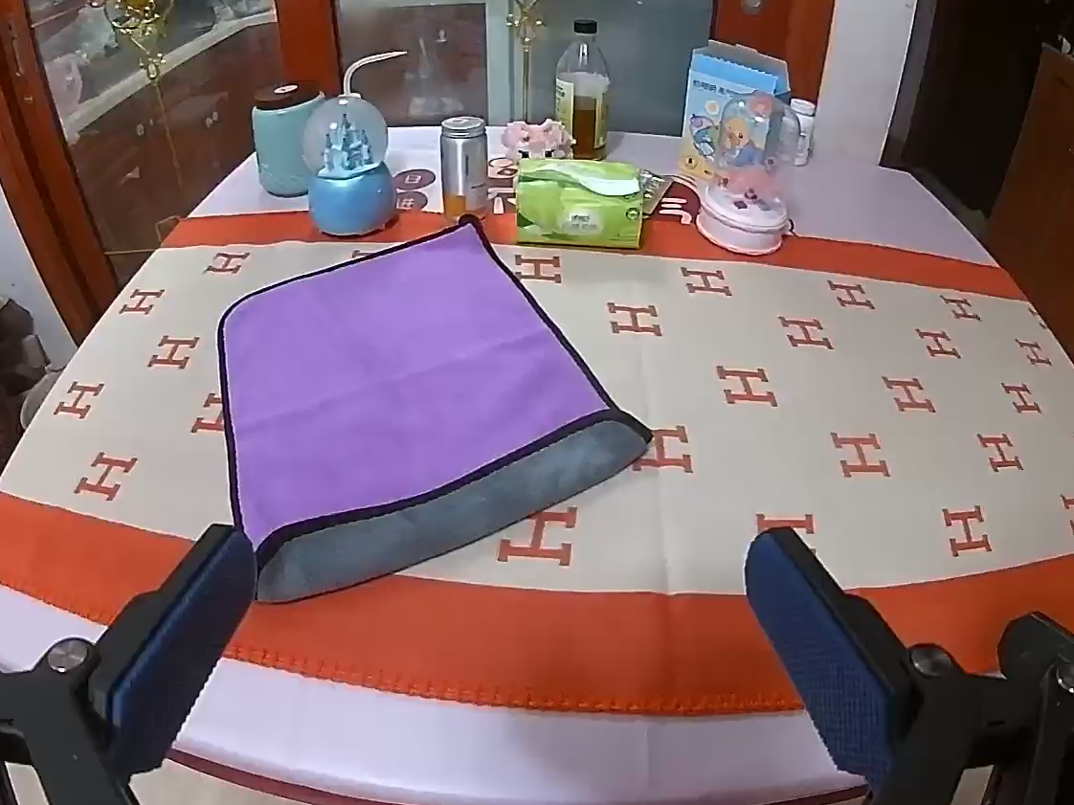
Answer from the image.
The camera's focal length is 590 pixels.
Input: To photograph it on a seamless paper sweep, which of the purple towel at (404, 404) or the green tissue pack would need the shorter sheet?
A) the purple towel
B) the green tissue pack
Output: B) the green tissue pack
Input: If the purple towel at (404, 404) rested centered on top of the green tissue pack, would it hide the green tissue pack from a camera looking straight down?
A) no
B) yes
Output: B) yes
